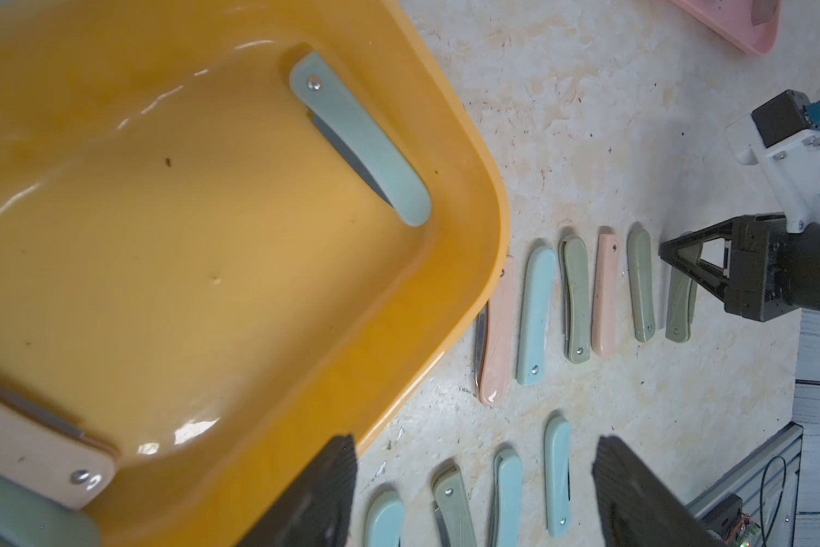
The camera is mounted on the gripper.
Sighting down the gripper, is the storage box at pixel 455,160 within 2.5cm of that line? Answer in JSON. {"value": false}
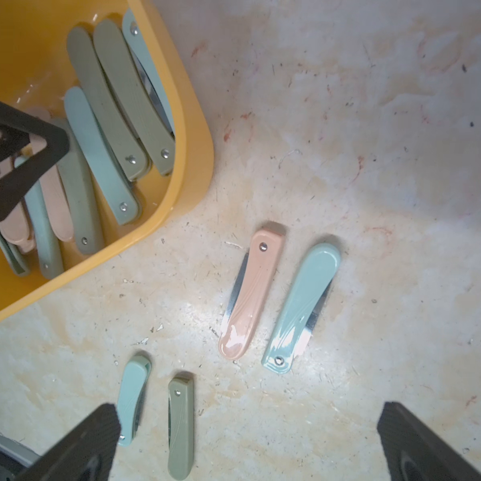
Sighting down the gripper, is the pale blue knife at pixel 301,303 within 2cm of that line? Answer in JSON. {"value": false}
